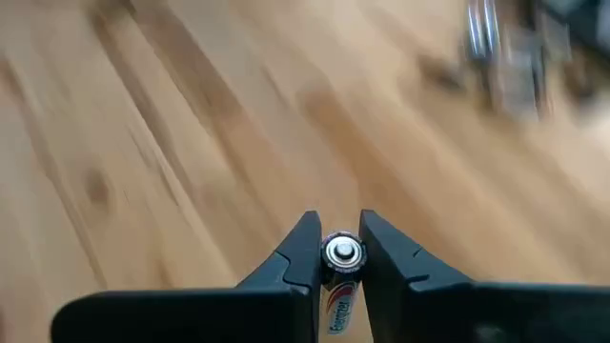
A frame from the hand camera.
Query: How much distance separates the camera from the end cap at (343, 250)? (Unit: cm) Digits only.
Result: 8.8
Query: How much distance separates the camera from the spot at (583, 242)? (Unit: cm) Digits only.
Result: 25.2
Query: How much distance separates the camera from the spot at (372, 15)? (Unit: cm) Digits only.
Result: 34.5
